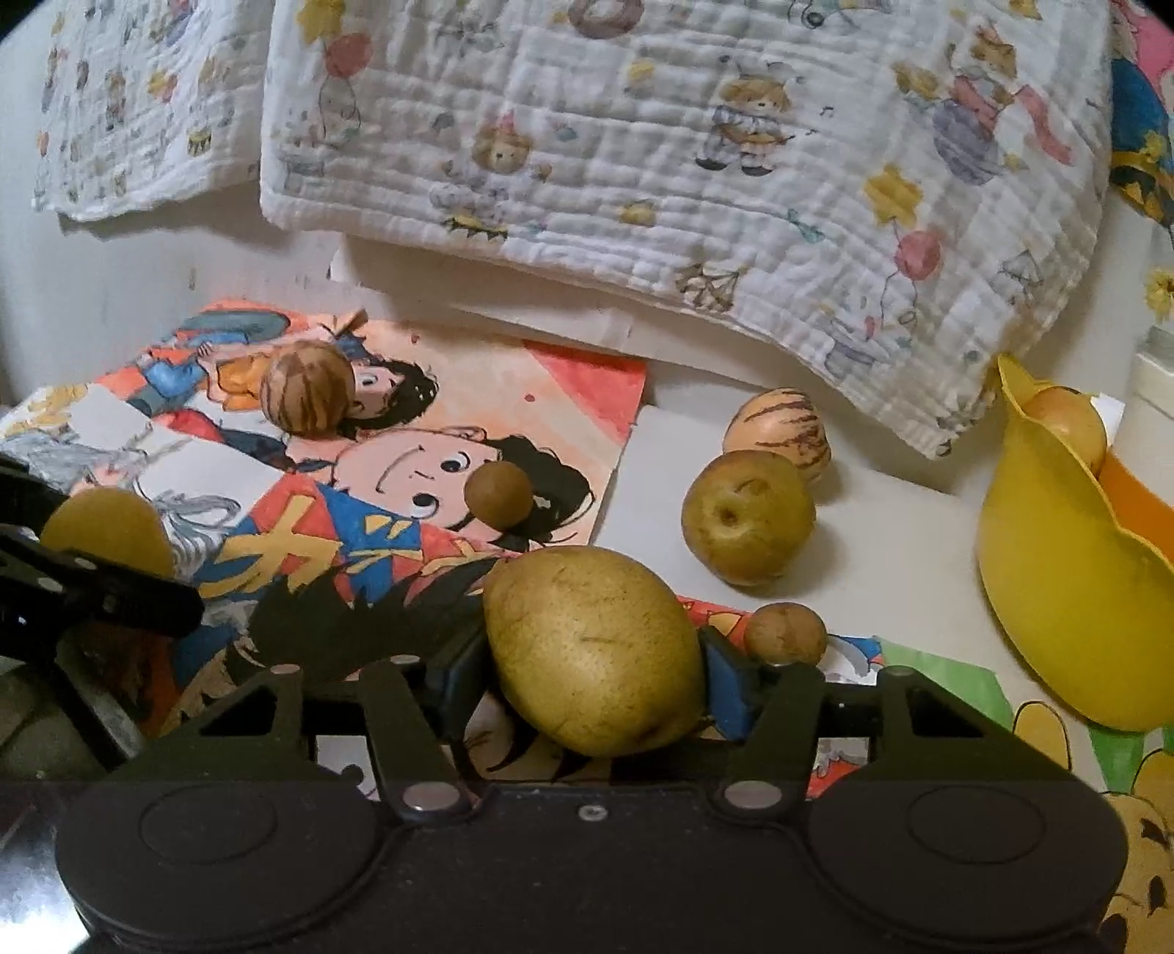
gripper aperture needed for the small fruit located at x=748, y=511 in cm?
4.6
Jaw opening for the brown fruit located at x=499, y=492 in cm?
2.8
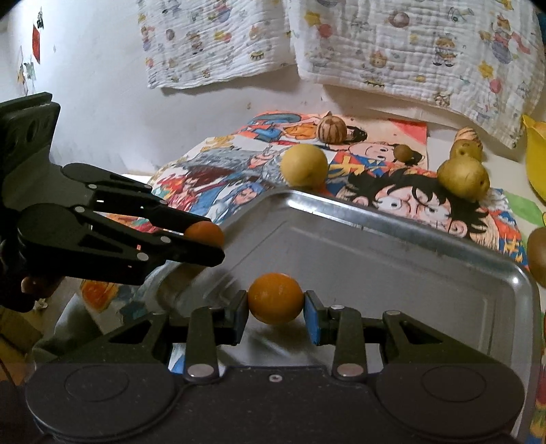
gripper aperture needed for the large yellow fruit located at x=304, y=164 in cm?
5.7
